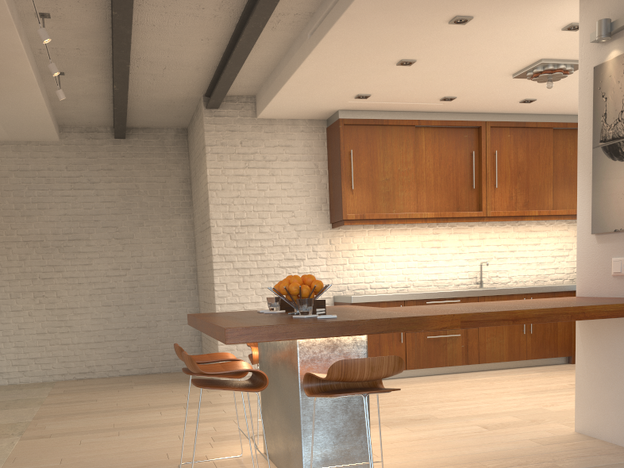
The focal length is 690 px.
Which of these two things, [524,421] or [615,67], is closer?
[615,67]

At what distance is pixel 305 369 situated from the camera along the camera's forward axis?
3.40m

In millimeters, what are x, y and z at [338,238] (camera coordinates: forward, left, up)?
(7853, -296, -57)

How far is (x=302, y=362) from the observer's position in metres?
3.40

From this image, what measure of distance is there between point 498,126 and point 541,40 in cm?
238

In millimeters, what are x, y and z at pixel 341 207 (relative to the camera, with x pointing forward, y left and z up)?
(7430, -310, 263)

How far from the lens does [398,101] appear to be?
7258 millimetres

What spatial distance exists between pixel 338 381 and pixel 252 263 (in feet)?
15.4

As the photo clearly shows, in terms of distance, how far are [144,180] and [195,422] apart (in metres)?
4.19

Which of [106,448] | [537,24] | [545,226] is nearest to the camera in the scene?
[106,448]

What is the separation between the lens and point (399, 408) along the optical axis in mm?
5630

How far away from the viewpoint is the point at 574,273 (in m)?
8.65

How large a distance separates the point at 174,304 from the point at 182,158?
1816mm

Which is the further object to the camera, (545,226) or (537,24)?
(545,226)

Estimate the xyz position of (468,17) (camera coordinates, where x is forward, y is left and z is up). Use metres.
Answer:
(5.05, -1.05, 1.42)

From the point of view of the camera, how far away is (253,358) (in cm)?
448

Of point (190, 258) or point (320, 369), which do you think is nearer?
point (320, 369)

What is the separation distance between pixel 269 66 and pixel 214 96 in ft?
2.26

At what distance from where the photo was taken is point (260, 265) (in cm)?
759

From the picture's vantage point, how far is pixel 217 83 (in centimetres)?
707

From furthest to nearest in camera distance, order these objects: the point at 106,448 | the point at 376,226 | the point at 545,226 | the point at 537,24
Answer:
the point at 545,226 > the point at 376,226 > the point at 537,24 > the point at 106,448

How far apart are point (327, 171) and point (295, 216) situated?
23.8 inches

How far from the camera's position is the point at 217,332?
3200 millimetres
